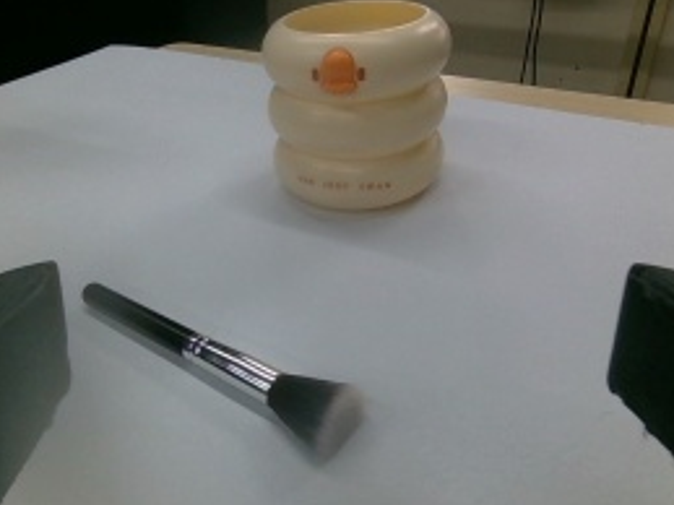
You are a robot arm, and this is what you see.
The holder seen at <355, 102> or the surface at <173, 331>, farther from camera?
holder seen at <355, 102>
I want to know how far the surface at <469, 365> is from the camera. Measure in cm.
22.7
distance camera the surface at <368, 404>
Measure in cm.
21.3
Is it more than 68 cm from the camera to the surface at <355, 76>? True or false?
False
